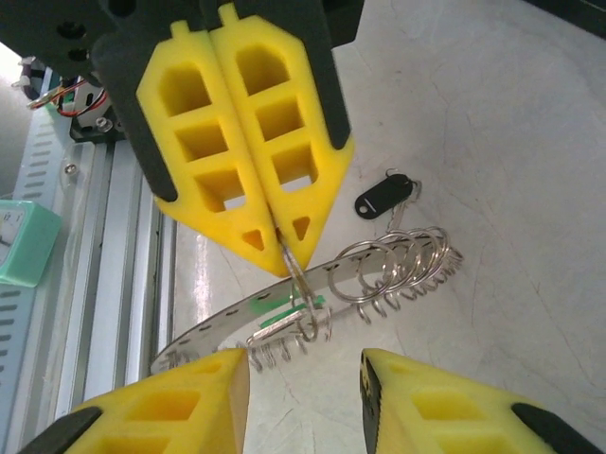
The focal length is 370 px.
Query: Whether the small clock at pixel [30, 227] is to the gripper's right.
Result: No
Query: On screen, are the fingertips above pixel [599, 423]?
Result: Yes
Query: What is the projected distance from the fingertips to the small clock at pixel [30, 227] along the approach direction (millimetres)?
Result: 178 mm
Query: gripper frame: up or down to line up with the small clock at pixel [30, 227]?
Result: Down
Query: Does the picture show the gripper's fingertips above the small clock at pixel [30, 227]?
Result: No
